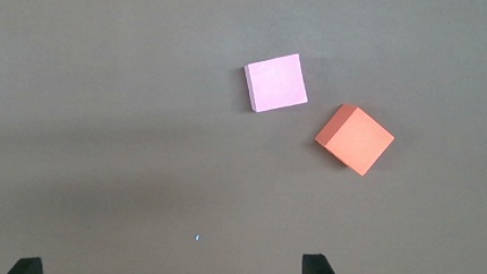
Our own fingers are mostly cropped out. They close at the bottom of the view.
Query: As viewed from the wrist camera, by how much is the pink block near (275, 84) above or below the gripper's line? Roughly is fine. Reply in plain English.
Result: Relative to where the jaws point in the wrist view, the pink block near (275, 84) is 0.04 m up.
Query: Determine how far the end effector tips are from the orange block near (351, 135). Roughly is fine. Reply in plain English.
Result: The distance separating the orange block near (351, 135) from the fingertips is 0.41 m.
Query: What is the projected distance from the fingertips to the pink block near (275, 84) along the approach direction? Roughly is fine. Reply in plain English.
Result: The pink block near (275, 84) lies ahead of the gripper tips, along the gripper axis, by 0.37 m.
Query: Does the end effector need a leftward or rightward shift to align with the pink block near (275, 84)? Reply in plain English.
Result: The lateral correction needed for the pink block near (275, 84) is to the right.
